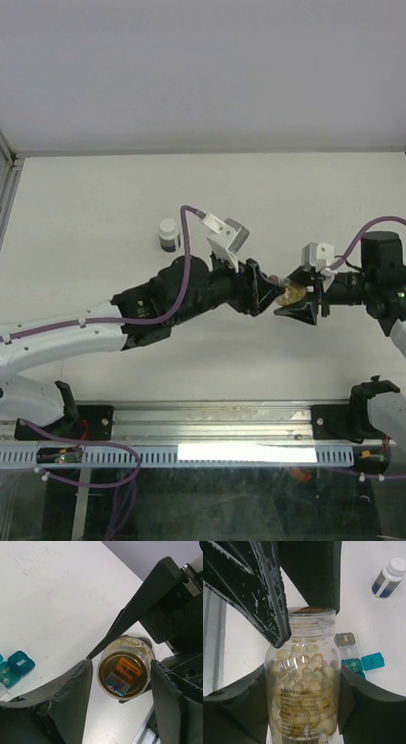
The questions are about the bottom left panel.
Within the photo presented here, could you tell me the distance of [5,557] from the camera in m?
0.441

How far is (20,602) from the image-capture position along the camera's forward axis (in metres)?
0.406

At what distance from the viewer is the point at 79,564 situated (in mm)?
519

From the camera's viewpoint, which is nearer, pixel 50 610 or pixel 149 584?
pixel 149 584

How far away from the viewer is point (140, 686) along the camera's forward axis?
0.137 metres

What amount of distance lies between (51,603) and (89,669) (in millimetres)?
334

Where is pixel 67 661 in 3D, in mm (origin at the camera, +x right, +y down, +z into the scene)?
(-67, 38, 389)

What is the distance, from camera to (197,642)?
16.5cm

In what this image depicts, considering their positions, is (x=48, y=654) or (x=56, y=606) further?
(x=56, y=606)

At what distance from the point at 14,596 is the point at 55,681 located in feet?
1.199

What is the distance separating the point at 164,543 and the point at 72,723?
585 mm

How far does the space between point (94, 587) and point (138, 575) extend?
21.8 centimetres

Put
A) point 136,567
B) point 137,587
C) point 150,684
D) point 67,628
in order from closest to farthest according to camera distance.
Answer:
point 150,684 < point 67,628 < point 137,587 < point 136,567

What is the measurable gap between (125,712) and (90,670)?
0.286 meters

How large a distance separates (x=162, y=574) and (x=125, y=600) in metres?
0.397

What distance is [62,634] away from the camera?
411mm

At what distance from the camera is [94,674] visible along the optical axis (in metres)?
0.398

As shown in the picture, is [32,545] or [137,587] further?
[137,587]

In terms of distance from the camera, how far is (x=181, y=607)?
0.545 feet

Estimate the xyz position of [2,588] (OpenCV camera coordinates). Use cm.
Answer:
(-20.3, -11.2, 40.6)

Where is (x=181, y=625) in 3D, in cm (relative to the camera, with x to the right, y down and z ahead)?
(7.4, -1.6, 16.8)

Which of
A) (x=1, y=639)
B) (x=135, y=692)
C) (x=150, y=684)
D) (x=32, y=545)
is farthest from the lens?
(x=32, y=545)

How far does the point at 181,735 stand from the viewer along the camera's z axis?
6.3cm
